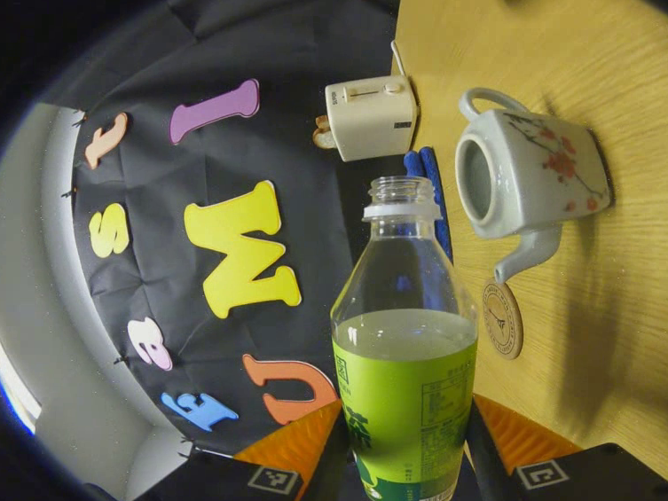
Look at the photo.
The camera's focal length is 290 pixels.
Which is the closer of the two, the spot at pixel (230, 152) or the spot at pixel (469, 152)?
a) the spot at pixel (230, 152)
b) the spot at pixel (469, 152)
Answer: b
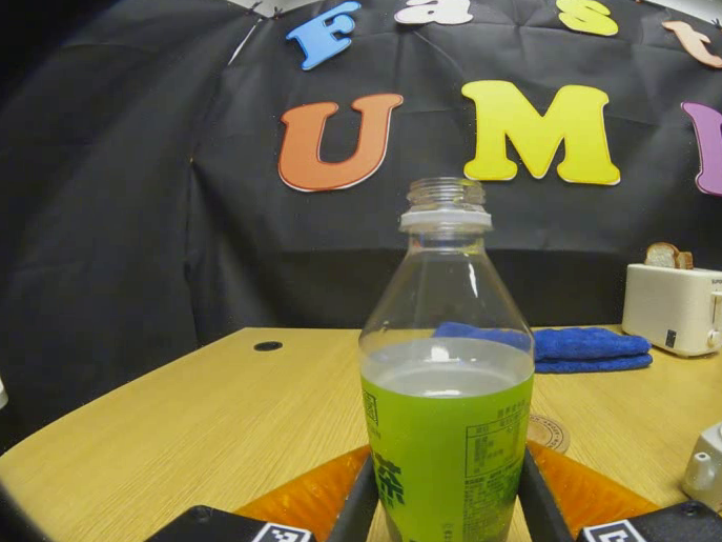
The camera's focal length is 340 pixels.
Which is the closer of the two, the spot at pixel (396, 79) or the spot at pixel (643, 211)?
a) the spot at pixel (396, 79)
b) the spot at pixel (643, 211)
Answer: b
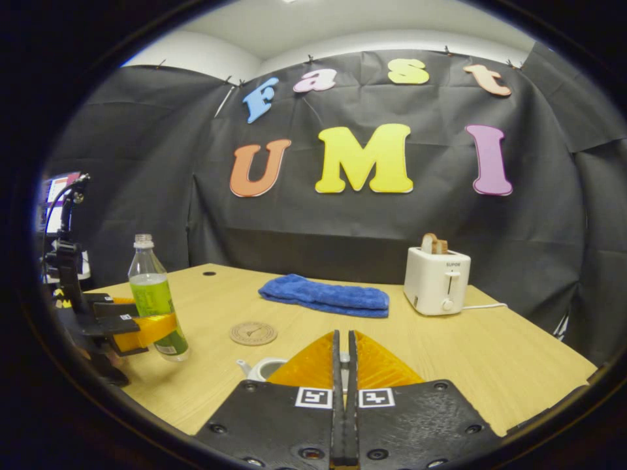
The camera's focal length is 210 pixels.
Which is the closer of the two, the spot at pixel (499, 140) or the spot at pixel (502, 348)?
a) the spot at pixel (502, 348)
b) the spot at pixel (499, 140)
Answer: a
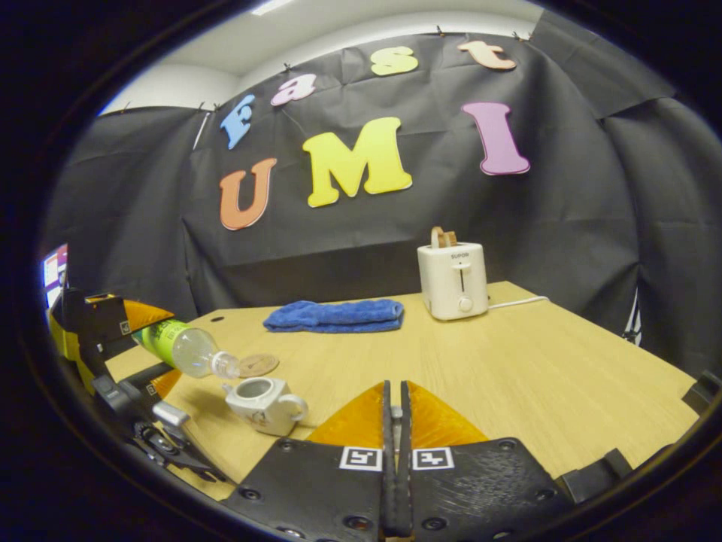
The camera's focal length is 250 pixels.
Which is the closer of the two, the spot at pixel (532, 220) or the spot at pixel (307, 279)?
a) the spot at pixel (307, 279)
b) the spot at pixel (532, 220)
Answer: b
